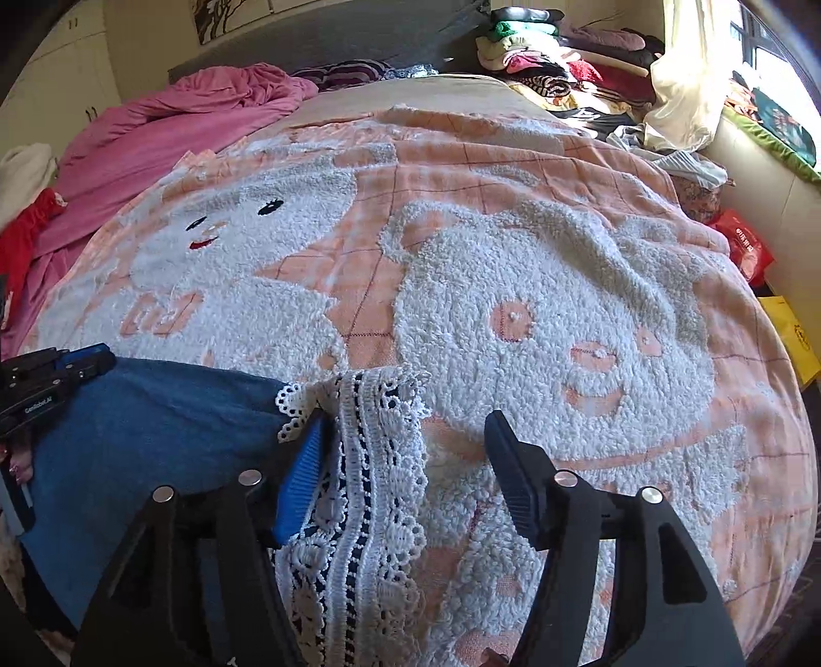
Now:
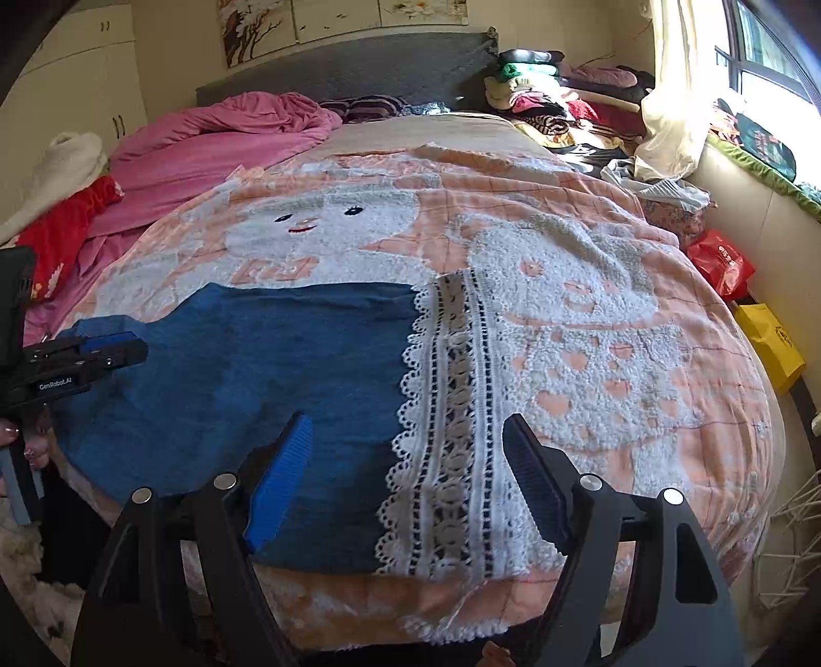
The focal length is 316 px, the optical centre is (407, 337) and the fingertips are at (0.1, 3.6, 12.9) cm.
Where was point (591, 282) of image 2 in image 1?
[618, 341]
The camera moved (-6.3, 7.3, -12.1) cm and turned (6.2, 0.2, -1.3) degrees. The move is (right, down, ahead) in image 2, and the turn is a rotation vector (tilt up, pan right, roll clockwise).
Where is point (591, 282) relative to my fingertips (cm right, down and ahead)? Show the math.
Match in image 1: (618, 341)
Lens distortion: too large to triangulate
Depth by eye ≈ 26.4 cm
Right of the camera ≈ 17.8 cm
Down from the camera ≈ -5.3 cm
Offset = (right, down, depth) - fingertips = (17.8, -5.3, 26.4) - (0.1, 3.6, 12.9) = (17.7, -8.9, 13.5) cm
If I closed now, would that point be between the fingertips? no
